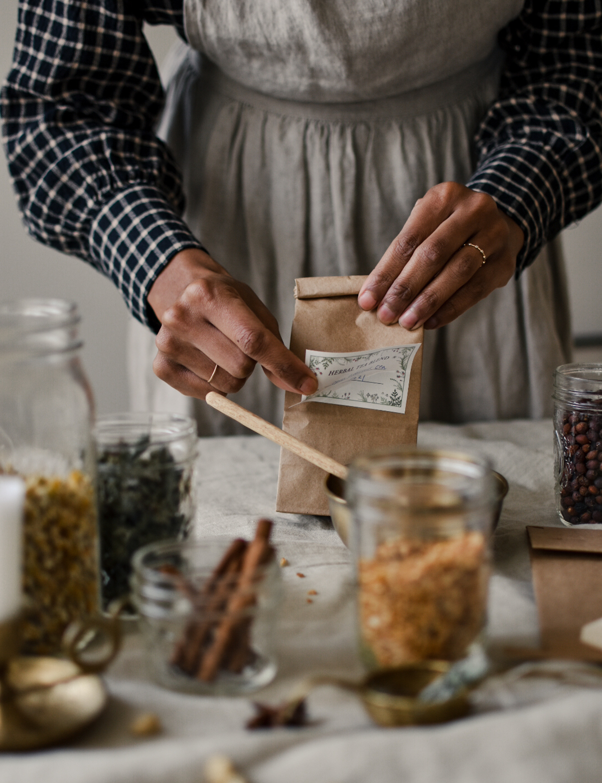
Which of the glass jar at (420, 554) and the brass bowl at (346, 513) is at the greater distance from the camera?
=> The brass bowl
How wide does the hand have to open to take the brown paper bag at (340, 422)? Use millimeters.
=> 110 mm
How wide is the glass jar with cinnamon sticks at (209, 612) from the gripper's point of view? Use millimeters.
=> 89 mm
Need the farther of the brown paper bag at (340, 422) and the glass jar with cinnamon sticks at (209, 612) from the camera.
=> The brown paper bag
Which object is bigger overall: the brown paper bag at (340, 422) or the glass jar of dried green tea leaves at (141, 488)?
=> The brown paper bag
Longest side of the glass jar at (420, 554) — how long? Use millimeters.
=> 119 mm
